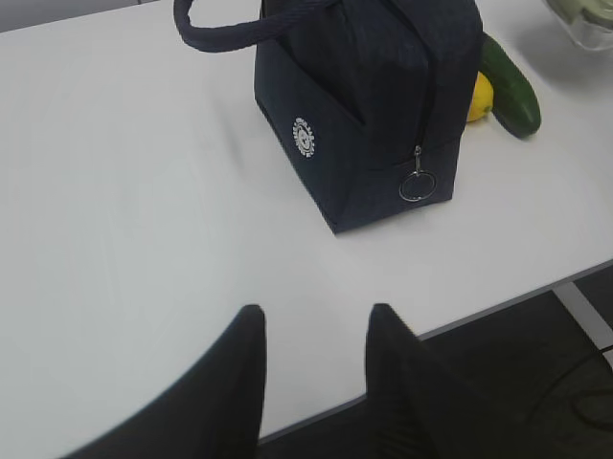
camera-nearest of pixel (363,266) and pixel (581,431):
pixel (363,266)
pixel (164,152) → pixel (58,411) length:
10 inches
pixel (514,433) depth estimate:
3 inches
